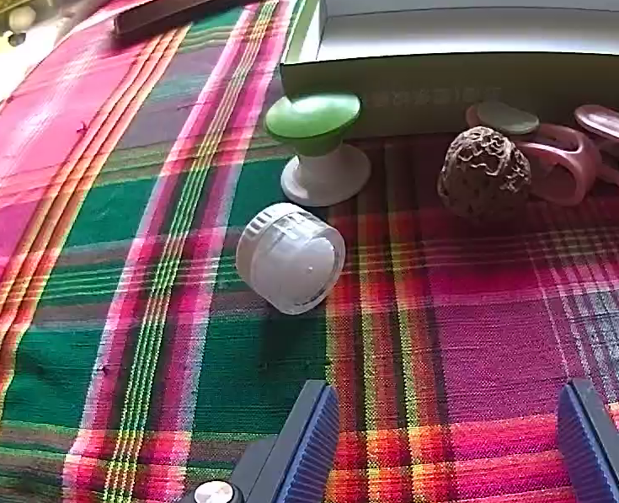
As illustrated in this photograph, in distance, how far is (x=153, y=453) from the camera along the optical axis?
0.13 metres

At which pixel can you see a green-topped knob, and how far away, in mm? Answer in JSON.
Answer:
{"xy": [317, 143], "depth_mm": 167}

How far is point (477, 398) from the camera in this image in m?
0.12

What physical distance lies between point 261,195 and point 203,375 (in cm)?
7.5

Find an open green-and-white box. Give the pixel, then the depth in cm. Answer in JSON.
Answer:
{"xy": [532, 85], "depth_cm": 17.5}

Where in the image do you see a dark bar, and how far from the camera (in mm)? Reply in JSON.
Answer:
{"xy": [211, 1], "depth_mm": 353}

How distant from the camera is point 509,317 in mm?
136

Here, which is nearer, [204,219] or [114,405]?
[114,405]

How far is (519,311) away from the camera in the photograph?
0.14 meters

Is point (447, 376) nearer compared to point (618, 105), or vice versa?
point (447, 376)

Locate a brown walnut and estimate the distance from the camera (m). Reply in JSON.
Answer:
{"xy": [484, 174], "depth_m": 0.145}

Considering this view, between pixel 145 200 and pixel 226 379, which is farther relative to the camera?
pixel 145 200

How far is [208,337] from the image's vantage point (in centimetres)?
15.3

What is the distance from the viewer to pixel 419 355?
13.4cm

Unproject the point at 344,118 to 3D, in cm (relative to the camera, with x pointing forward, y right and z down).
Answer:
(16.5, 1.0, -4.3)

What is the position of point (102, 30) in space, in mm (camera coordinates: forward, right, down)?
(395, -188, -183)

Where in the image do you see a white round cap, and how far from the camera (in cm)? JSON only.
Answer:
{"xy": [290, 259], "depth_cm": 13.9}

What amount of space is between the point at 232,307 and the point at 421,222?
0.07 m

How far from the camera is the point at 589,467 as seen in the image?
80 mm

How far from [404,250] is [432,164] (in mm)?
44

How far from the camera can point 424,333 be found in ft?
0.46

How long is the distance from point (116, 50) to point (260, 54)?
133 mm
